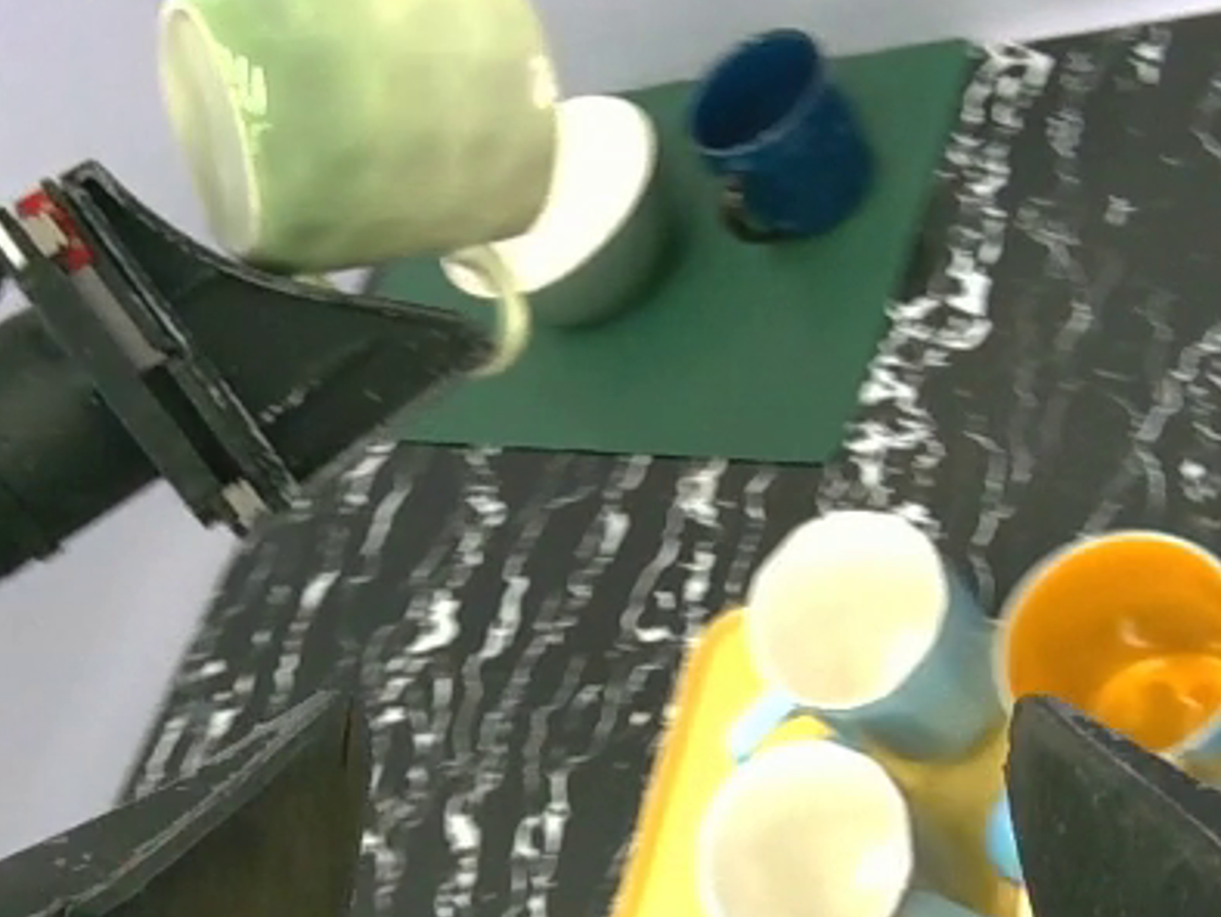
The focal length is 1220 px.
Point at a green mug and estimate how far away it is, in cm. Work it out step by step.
Position in the image: (357, 97)
Edge pixels: (194, 176), (553, 153)
Size in pixels = √((553 - 194)² + (176 - 153)²) = 360 px
Real size ≈ 10.1 cm
Distance = focal length · real size / size in pixels = 1220 · 10.1 / 360 = 34.2 cm
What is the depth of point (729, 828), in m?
0.452
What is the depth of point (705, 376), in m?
0.717
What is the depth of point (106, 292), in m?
0.302
